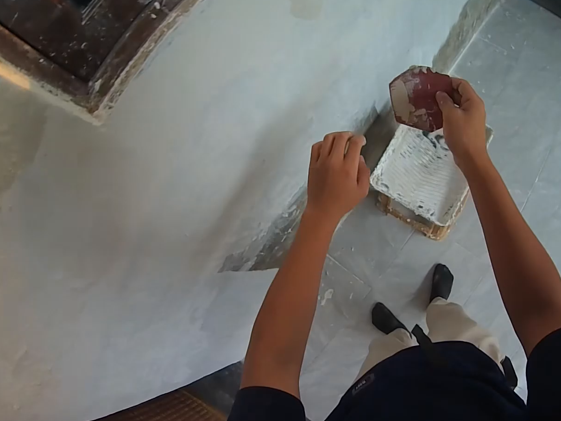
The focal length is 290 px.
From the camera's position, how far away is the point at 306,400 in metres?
1.199

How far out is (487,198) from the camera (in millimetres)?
272

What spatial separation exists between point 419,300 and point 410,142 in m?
0.730

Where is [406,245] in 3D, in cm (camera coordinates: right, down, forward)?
(57.3, 16.6, 121.0)

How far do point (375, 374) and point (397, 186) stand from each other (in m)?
0.566

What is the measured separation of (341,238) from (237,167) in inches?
35.95

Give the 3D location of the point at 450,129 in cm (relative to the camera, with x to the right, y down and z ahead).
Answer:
(20.4, -10.0, 29.1)

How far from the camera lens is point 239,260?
2.686ft

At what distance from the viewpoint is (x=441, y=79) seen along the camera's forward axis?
31.7 centimetres

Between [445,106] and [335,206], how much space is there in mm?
207

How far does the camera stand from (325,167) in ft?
1.318

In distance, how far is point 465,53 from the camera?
1.199m

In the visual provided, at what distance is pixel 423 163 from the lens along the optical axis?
0.801m

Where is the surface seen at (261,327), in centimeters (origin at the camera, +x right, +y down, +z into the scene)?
(-2.9, 14.3, 33.1)

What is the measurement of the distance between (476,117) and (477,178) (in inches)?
3.15

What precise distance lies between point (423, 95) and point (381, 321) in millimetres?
1093

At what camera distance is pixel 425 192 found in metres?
0.781

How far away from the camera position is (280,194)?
0.759 meters
